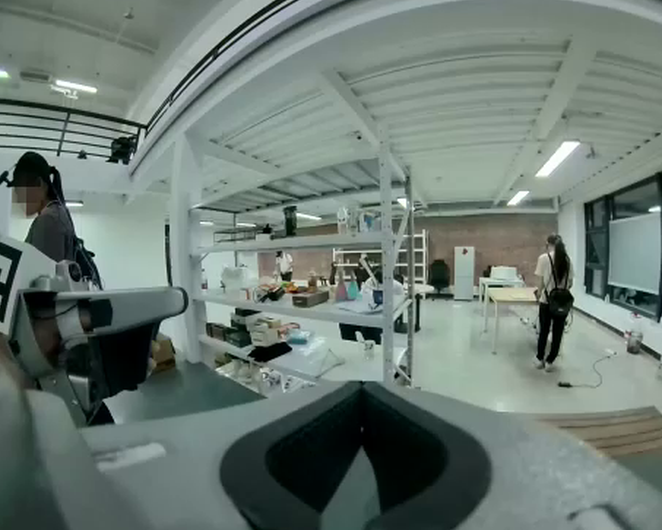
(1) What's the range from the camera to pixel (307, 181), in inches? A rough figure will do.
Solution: 58
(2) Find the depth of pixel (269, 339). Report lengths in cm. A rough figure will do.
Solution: 169
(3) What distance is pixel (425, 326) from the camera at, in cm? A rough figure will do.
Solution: 365
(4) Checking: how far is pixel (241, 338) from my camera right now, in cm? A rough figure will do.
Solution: 175
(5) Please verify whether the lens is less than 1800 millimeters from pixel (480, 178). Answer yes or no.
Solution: No
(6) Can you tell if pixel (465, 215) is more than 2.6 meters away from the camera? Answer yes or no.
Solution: Yes
